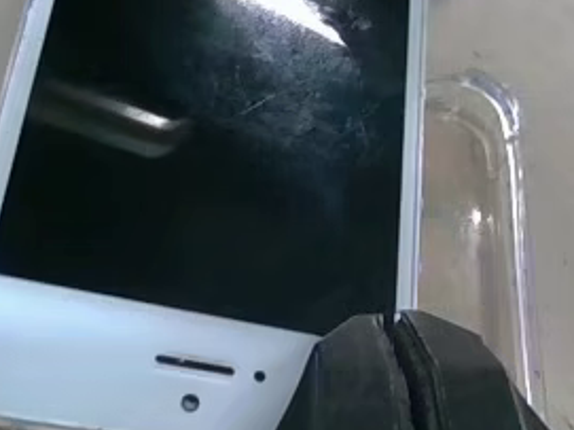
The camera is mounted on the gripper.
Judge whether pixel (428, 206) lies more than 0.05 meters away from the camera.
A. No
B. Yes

B

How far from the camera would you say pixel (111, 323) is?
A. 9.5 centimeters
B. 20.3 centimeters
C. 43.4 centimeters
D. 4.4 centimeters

A

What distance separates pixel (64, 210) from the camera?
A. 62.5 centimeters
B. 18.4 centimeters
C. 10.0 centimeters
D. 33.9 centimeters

C

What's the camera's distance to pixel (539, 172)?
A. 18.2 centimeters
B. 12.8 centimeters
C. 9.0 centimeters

B

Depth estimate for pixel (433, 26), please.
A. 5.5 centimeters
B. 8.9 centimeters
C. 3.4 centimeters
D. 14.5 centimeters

D

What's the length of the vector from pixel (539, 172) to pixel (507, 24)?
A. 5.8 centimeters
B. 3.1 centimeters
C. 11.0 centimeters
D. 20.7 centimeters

B

